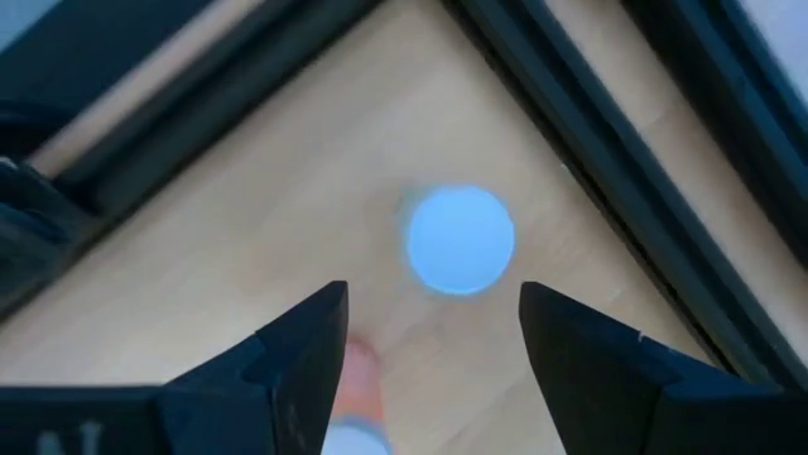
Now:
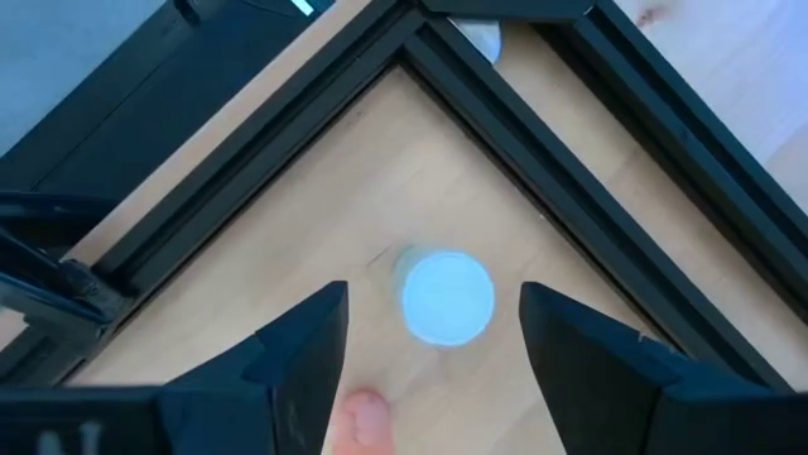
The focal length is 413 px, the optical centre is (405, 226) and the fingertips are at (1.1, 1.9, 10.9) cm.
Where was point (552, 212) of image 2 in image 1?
[576, 160]
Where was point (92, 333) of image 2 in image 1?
[52, 252]
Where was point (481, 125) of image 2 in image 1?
[509, 49]
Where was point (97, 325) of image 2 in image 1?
[57, 243]
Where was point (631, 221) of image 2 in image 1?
[666, 176]
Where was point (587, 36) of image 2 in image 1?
out of view
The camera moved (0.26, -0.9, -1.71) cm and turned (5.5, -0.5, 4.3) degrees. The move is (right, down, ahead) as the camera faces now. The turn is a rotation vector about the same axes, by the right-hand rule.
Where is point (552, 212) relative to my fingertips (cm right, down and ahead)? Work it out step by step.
In image 1: (576, 160)
Lens distortion: small
With the camera's turn undone = (576, 160) rotated by (-5.5, 0.5, -4.3) degrees = (574, 187)
Disparity in y = 187 − 212 = -25 px
Pixels from centre = 187 − 226 = -39 px
Depth = (focal length × move down − pixels from centre × move ahead) ÷ disparity = (413 × (-0.9) − (-39) × (-1.71)) ÷ (-25) = (-371.7 − 66.69) ÷ (-25) = -438.39 ÷ (-25) = 17.5 cm
Right of the camera = (x − centre x) × depth ÷ focal length = (552 − 405) × 17.5 ÷ 413 = 6.2 cm
Down from the camera = (y − centre y) × depth ÷ focal length = (212 − 226) × 17.5 ÷ 413 = -0.6 cm
From the fingertips = (right, down, depth) − fingertips = (6.2, -0.6, 17.5) − (1.1, 1.9, 10.9) = (5.1, -2.5, 6.6) cm
Between the fingers? no
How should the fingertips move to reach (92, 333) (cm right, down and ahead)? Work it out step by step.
In image 1: (52, 252)
Lens distortion: small
With the camera's turn undone = (52, 252) rotated by (-5.5, 0.5, -4.3) degrees = (58, 318)
Disparity in x = 58 − 92 = -34 px
Pixels from centre = 58 − 405 = -347 px
Depth = (focal length × move right − pixels from centre × move ahead) ÷ disparity = (413 × 0.26 − (-347) × (-1.71)) ÷ (-34) = (107.38 − 593.37) ÷ (-34) = -485.99 ÷ (-34) = 14.3 cm
Right of the camera ≈ -11.0 cm
Down from the camera ≈ 3.8 cm
From the fingertips = (right, down, depth) − fingertips = (-11.0, 3.8, 14.3) − (1.1, 1.9, 10.9) = (-12.1, 1.9, 3.4) cm
Between the fingers? no
